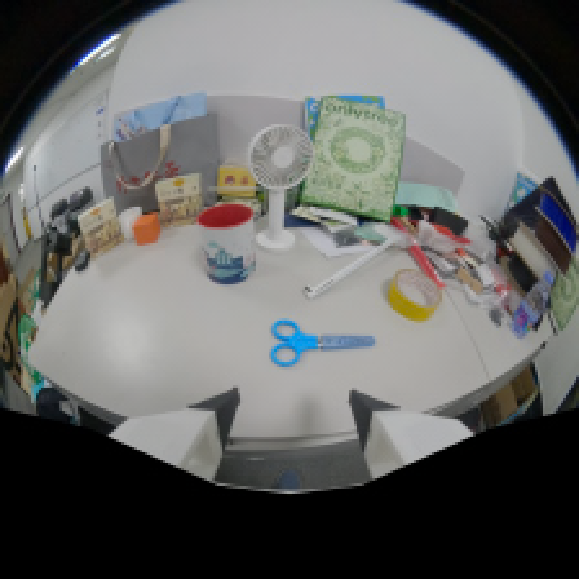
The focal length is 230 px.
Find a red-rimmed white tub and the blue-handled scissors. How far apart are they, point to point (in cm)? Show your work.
Red-rimmed white tub: at (231, 241), depth ~ 27.7 cm
Blue-handled scissors: at (311, 342), depth ~ 25.7 cm
Difference across the image ~ 15.8 cm
Depth difference = 27.7 - 25.7 = 2.0 cm
Total distance = sqrt(difference across the image**2 + depth difference**2) = sqrt(15.8**2 + 2.0**2) = 15.9 cm
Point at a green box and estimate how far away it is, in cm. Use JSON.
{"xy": [352, 158], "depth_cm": 42.2}
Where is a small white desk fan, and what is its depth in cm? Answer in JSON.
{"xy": [277, 174], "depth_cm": 31.3}
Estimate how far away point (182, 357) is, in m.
0.235
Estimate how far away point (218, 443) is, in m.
0.092
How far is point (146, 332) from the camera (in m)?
0.255
